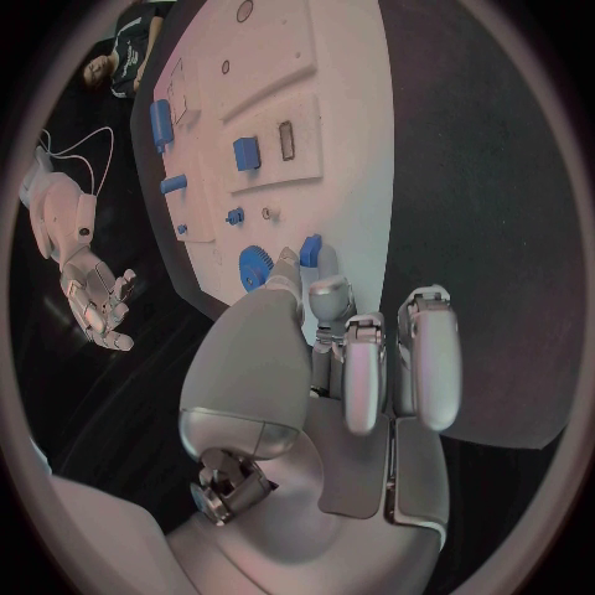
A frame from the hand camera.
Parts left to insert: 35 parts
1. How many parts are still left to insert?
There are 35 parts left to insert.
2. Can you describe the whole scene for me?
A metallic robot hand fills the foreground, reaching toward a white table that holds several blue parts and pale boards with holes or slots. Another robot hand is visible off to the left over a dark floor. A person in a dark shirt can be seen in the upper left corner.
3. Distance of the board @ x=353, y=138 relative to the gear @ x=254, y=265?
Approximately 141 millimetres.
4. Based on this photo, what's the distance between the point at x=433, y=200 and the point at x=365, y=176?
Approximately 50 millimetres.
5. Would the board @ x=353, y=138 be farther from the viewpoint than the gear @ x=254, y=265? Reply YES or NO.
NO.
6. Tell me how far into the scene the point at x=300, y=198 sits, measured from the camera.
Approximately 135 millimetres.
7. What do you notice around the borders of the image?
Dark, rounded vignetting from the lens.
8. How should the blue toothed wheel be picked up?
Grip it gently by its outer edge.
